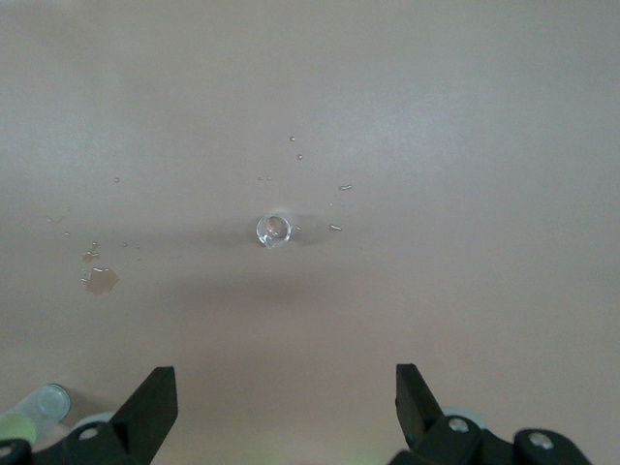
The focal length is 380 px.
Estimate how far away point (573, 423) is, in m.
0.65
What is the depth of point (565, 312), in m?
0.62
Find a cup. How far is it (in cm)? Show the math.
Location: (273, 232)
Opposite edges: (256, 235), (291, 226)
Size in the image = sqrt((291 - 256)^2 + (235 - 226)^2) = 36 px
Actual size: about 6.0 cm
Distance = focal length * actual size / size in the image = 380 * 6.0 / 36 = 63.3 cm
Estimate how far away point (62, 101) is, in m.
0.61
